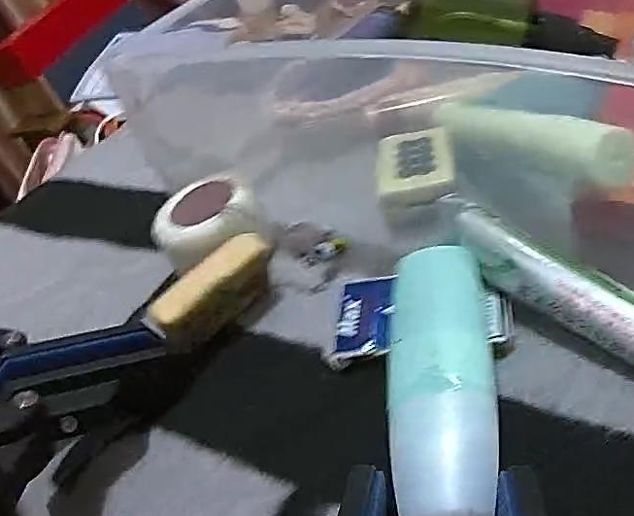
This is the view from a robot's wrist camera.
- I need to know: is the mint bottle located at 442,414 over 2.5 inches from the camera?
- Yes.
- which is nearer, the blue card pack located at 364,317 or the green bottle located at 471,1
- The blue card pack.
- Tell me by how much the spot at pixel 239,282 is farther from the camera than the toothpaste tube located at 583,302.
- 2.1 inches.
- Estimate the camera's range to the spot at pixel 542,179.
- 5.2 inches.
- Please estimate how far the blue card pack located at 364,317 lies from the mint bottle located at 442,414.
- 1.9 inches.
- The spot at pixel 621,467 — depth?
- 4.5 inches.
- When you look at this photo, can you tell me which of the two, the spot at pixel 473,163 or the spot at pixel 282,134, is positioned farther away from the camera that took it?
- The spot at pixel 282,134.
